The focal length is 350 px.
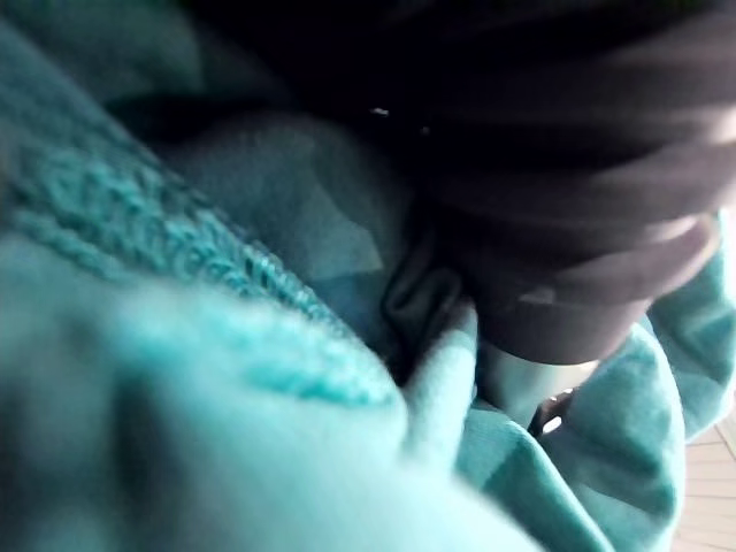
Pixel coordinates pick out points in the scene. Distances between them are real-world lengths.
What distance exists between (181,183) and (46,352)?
1.25 inches

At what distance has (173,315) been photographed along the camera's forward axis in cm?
6.0

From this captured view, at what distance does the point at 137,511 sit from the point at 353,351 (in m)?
0.05

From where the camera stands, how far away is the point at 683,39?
0.270 ft

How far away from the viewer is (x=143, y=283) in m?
0.06

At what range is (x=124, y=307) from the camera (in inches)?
1.79

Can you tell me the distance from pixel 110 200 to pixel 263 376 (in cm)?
3.9

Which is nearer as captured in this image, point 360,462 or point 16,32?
point 360,462

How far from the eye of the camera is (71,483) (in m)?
0.04

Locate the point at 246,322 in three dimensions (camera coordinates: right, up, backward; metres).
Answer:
(-0.030, -0.008, -0.080)

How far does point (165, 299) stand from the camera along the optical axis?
0.209 ft

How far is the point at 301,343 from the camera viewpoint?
0.259 ft

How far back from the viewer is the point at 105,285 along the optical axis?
0.155 feet

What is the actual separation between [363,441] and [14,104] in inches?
3.30

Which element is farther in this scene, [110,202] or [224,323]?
[224,323]

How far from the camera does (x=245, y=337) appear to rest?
0.08 metres

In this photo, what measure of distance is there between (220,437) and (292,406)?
31 millimetres

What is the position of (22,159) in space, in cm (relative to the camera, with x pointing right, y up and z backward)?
(-5.6, 2.0, -5.5)

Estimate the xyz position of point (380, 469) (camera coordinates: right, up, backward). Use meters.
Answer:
(0.000, -0.023, -0.044)

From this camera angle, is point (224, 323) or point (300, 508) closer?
point (300, 508)

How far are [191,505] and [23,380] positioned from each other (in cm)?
2.3
